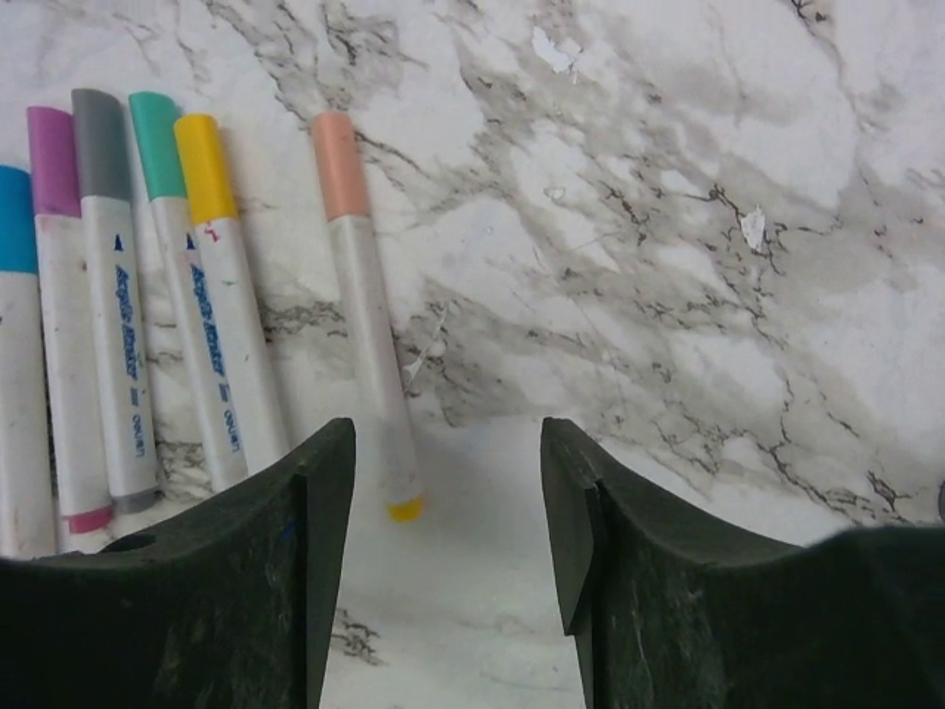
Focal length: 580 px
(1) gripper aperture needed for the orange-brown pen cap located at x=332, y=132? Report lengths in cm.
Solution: 1.2
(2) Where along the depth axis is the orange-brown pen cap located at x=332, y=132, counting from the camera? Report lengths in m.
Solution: 0.168
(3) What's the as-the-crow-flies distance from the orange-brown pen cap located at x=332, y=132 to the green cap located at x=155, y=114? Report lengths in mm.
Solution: 50
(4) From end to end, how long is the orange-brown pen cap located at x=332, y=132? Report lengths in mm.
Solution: 31
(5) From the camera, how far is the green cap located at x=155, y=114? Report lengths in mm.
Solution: 164
